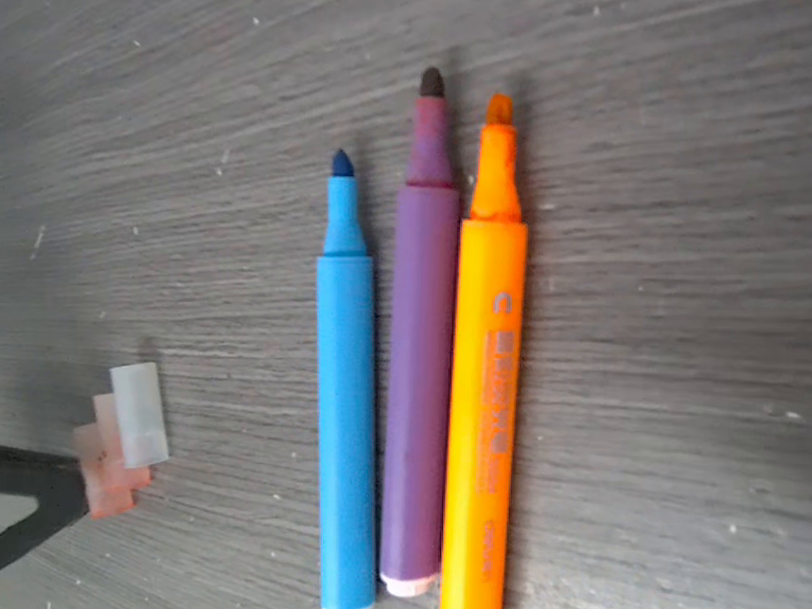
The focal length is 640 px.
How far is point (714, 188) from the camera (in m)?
0.123
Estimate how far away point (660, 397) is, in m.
0.133
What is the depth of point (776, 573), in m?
0.124
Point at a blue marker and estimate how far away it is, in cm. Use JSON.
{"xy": [343, 268], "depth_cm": 16.4}
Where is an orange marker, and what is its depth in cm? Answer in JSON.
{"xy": [494, 236], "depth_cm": 13.7}
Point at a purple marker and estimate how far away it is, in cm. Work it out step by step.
Position in the image: (431, 197)
Edge pixels: (407, 597), (436, 69)
Apparent size = √((436 - 407)² + (597 - 69)²) = 529 px
Actual size ≈ 12.1 cm
Depth = focal length × actual size / apparent size = 640 × 12.1 / 529 = 14.6 cm
